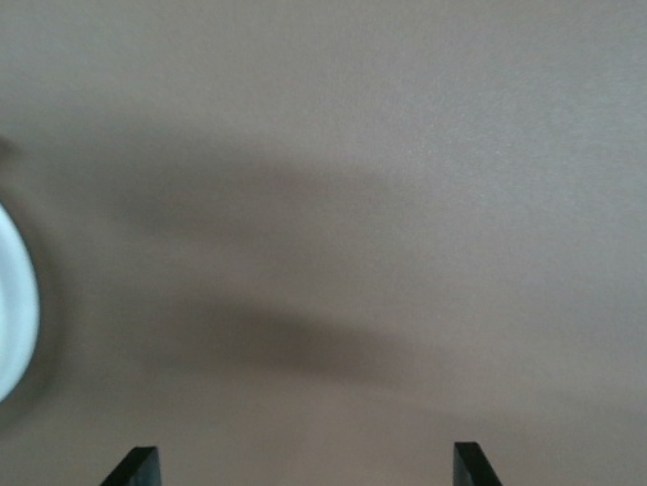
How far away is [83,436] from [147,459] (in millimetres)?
146

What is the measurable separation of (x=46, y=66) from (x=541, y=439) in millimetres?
297

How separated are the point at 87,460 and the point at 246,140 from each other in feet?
0.618

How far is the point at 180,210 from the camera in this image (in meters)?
0.236

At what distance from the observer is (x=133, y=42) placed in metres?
0.225

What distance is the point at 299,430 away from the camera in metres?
0.252

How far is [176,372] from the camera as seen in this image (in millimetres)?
250

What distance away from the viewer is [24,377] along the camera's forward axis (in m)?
0.255

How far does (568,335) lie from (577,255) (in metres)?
0.040

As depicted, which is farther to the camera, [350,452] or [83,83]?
[350,452]

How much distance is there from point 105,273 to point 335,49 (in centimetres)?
15.0

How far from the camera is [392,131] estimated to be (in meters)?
0.226

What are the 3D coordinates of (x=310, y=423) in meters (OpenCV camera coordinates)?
(-0.007, 0.093, 0.251)

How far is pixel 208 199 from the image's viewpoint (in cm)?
23.5

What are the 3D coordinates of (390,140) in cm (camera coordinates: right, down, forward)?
(3.0, -4.6, 22.6)

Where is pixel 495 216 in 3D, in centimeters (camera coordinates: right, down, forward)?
(8.0, -1.2, 22.9)

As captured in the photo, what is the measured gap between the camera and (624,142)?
222 mm

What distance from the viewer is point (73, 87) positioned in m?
0.229

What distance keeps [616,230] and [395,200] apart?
10.5 cm

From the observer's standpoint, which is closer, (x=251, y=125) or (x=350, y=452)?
(x=251, y=125)
